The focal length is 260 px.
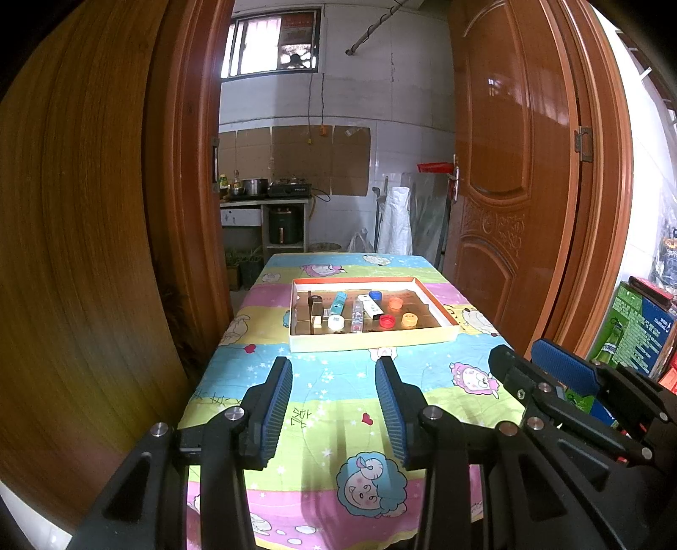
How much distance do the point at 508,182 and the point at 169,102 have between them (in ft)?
3.18

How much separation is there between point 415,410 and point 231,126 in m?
2.65

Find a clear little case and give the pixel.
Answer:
(356, 317)

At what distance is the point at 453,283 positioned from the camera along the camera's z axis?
1.25 meters

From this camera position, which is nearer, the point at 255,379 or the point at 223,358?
the point at 255,379

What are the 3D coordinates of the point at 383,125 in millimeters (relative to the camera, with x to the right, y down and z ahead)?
(435, -1563, 1981)

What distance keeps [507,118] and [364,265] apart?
779 mm

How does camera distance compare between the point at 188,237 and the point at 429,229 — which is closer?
the point at 188,237

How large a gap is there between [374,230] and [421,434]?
244.4 centimetres

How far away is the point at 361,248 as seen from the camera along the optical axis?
5.404 feet

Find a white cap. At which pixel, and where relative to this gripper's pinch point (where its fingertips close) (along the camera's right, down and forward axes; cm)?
[335,323], offset (0.1, 1.4, 33.6)

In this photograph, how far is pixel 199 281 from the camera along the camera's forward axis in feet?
1.22

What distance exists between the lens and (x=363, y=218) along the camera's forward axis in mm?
2350

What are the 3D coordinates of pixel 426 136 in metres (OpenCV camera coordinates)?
(0.861, -1.508, 2.025)

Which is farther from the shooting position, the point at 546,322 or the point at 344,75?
the point at 344,75

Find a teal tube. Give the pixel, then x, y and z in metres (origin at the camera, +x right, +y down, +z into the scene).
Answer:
[339,301], at (0.007, 0.013, 0.525)

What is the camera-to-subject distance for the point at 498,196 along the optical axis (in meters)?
0.78

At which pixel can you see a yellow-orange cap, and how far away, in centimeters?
(409, 320), 48.0 centimeters

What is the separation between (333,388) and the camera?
0.34m

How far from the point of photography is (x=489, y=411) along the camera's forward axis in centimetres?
28.7

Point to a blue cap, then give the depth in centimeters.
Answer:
(375,295), 57.1 centimeters

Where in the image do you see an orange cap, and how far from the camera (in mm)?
(396, 301), 536 mm

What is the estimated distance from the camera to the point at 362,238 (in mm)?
1666
